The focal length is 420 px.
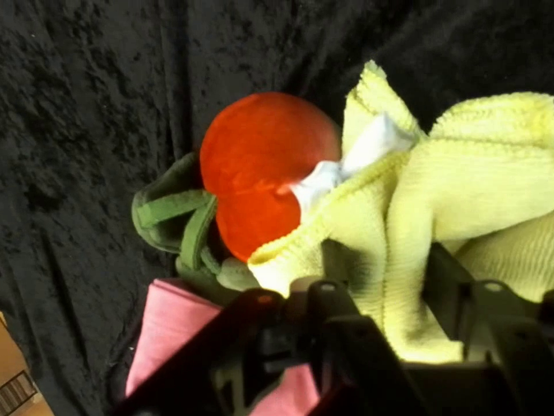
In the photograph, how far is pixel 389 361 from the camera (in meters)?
0.09

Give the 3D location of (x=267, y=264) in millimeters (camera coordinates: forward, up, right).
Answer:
(156, -21, -3)

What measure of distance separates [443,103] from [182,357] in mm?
149

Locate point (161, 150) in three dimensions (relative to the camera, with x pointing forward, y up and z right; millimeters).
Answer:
(287, 38, -76)

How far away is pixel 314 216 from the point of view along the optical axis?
150 millimetres

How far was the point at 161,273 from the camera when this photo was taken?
339 millimetres

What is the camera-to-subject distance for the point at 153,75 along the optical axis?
263 millimetres

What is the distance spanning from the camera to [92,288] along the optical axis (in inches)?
16.42

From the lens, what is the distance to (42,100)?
33.3cm

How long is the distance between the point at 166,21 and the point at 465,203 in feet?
0.63

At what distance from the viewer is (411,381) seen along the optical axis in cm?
7.8

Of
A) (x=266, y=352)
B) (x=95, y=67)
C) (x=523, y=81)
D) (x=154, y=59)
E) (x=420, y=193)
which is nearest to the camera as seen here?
(x=266, y=352)

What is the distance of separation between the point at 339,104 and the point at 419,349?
0.390ft

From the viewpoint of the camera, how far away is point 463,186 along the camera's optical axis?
0.13 m

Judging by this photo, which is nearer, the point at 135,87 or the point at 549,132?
the point at 549,132

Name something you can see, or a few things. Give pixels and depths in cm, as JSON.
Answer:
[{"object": "red plush toy", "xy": [266, 153], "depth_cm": 16.2}, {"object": "black-draped counter", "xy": [49, 144], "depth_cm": 35.4}]

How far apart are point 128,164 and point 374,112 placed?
8.28 inches

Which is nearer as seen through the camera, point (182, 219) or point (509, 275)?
point (509, 275)
